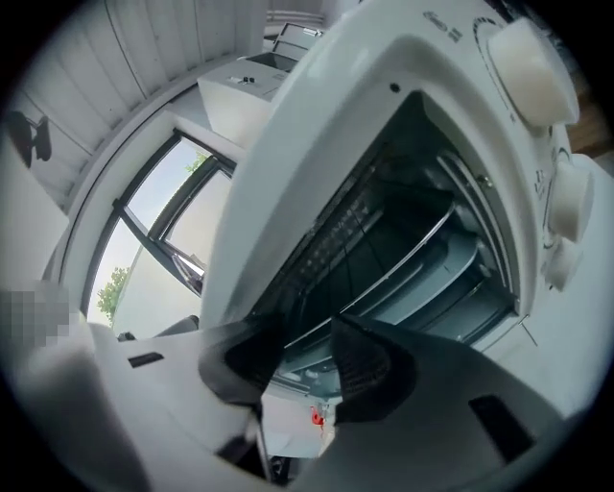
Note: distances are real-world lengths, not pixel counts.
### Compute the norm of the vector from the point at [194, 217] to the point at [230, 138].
about 27.3 in

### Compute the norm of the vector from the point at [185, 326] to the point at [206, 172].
about 51.7 in

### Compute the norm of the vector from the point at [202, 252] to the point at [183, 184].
about 23.6 in

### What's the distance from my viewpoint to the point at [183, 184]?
about 36.9 in

